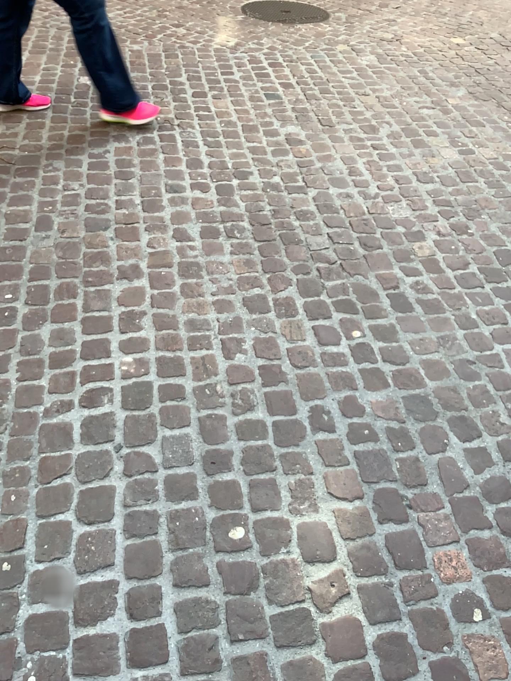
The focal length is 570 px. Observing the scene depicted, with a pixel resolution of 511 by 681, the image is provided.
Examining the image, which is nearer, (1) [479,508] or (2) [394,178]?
(1) [479,508]

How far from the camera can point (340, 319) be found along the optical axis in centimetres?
200

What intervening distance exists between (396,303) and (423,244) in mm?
403

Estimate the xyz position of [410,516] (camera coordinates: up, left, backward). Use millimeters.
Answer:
(-466, -403, -1494)

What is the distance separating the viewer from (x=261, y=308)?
2.00m

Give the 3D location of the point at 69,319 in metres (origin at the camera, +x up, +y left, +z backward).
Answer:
(0.06, 0.62, -1.90)

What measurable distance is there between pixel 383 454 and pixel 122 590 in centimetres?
78

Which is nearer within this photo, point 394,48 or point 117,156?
point 117,156

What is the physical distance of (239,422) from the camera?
65.4 inches

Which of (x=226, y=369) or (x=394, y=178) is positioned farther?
(x=394, y=178)

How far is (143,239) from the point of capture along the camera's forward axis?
221 cm

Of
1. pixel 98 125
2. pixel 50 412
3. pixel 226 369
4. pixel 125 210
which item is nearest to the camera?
pixel 50 412

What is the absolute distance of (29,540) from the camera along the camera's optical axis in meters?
1.40

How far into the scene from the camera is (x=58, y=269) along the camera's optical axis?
6.74ft

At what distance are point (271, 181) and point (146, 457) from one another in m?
1.51

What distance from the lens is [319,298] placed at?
6.78 ft

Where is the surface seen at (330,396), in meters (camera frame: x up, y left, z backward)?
(-0.18, -0.23, -1.76)

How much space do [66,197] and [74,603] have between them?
64.3 inches

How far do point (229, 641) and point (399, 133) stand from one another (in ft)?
8.70

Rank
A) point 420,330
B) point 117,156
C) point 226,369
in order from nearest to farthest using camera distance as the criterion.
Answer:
point 226,369 → point 420,330 → point 117,156

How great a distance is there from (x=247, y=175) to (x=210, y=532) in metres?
1.71

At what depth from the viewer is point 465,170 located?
2.81 meters

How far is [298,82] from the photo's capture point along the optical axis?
3.45m
